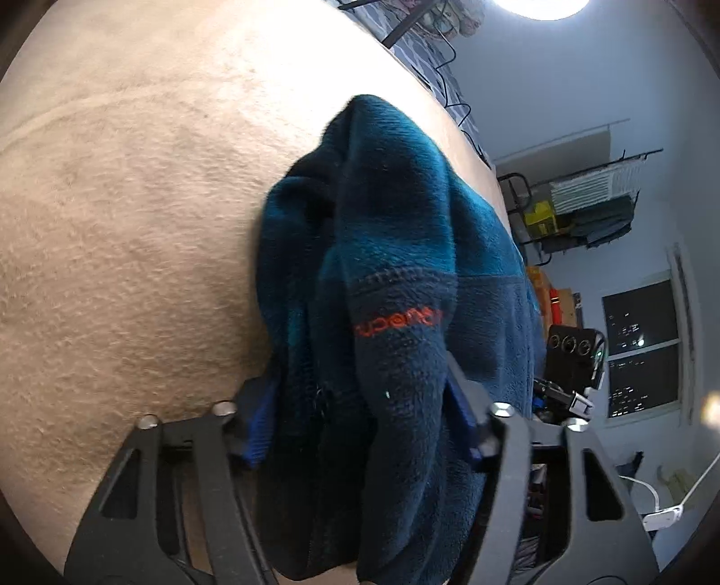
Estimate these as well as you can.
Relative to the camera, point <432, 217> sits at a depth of 0.09 m.
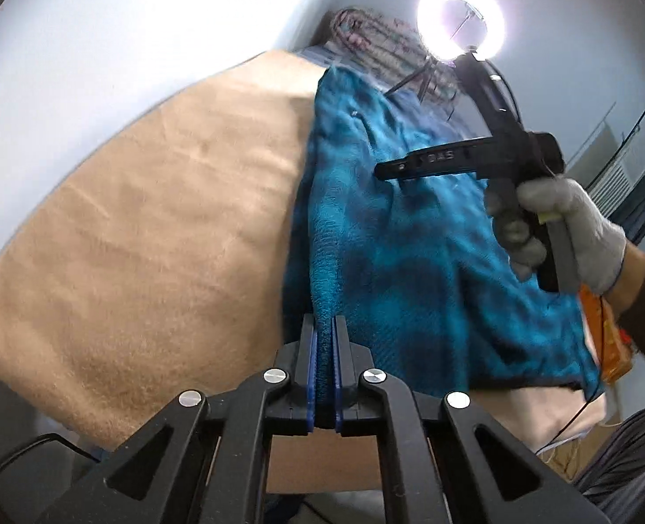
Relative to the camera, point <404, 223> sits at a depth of 0.24 m.
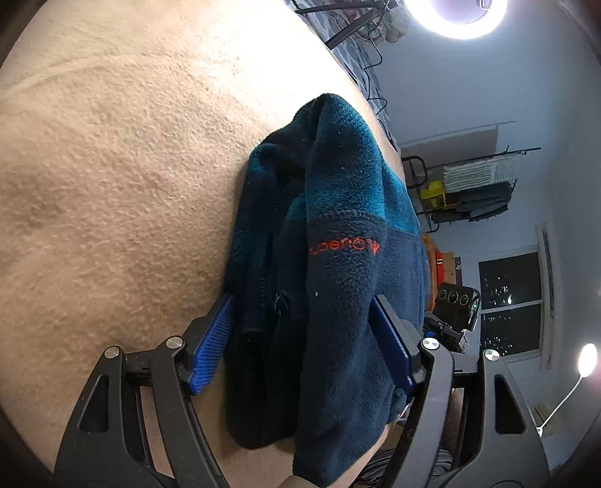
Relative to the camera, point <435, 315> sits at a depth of 0.37 m.
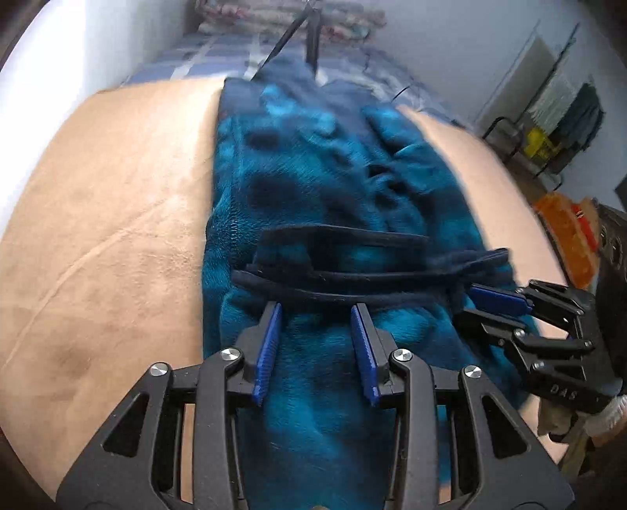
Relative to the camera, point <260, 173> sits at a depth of 0.16 m.
